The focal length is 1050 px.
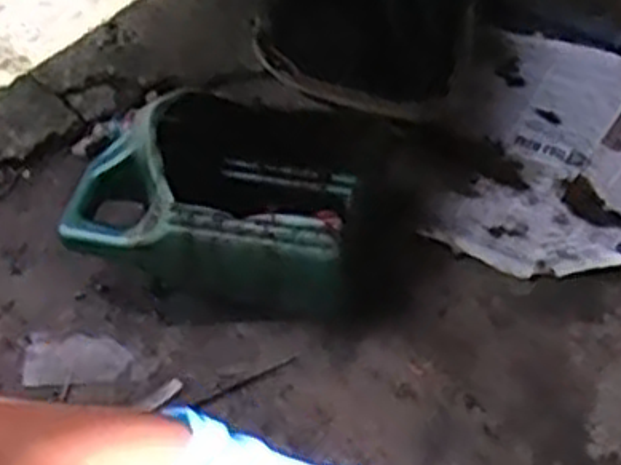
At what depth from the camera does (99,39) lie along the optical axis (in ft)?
4.042

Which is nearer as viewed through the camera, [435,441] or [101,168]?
[435,441]

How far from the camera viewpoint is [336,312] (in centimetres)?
95.6

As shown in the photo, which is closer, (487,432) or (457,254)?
(487,432)

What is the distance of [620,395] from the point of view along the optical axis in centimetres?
90.4

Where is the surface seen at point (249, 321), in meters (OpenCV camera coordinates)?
(-0.056, 0.083, 0.968)

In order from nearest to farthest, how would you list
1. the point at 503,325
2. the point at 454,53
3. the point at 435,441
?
the point at 435,441 < the point at 503,325 < the point at 454,53

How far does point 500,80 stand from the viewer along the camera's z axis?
1.167m

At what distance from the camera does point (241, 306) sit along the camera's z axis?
0.941 meters

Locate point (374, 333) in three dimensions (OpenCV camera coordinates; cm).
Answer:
(5.8, 9.1, 95.4)

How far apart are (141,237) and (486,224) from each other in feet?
1.101

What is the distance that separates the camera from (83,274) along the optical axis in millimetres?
994

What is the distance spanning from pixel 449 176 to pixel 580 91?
0.193m

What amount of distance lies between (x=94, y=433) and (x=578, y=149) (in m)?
0.882

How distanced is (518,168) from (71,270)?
18.00 inches

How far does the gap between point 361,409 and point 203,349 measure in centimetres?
16.1

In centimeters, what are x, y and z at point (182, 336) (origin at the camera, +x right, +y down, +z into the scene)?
(-11.8, 9.6, 96.6)

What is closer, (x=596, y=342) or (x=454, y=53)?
(x=596, y=342)

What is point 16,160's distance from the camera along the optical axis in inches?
44.48

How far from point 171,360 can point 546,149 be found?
17.49 inches

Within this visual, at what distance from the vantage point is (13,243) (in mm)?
1051

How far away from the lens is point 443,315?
0.973 metres

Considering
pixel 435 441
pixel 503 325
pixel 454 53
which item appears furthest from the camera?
pixel 454 53
